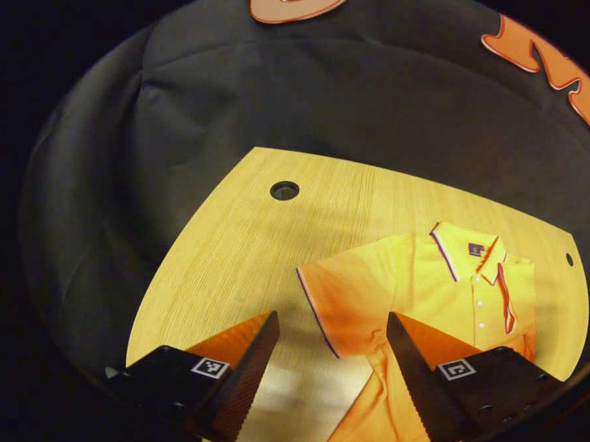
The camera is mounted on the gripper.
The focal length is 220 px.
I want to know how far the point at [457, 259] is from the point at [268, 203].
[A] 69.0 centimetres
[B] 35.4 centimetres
B
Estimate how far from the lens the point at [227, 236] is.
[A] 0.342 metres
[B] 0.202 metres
A
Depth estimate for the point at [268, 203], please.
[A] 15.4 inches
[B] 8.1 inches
A
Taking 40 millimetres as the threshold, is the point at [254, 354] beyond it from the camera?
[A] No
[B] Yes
B
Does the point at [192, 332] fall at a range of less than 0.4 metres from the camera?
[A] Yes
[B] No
A
